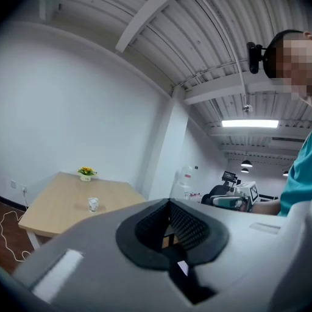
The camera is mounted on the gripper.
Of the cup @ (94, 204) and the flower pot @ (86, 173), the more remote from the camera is the flower pot.
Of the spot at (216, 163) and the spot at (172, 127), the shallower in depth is the spot at (172, 127).
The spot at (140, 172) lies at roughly 168 centimetres from the camera.
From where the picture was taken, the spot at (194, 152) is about 272 centimetres away.
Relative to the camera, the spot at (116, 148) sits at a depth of 137 centimetres.
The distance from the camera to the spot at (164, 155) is 165 centimetres.
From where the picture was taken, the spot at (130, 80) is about 131 centimetres away.
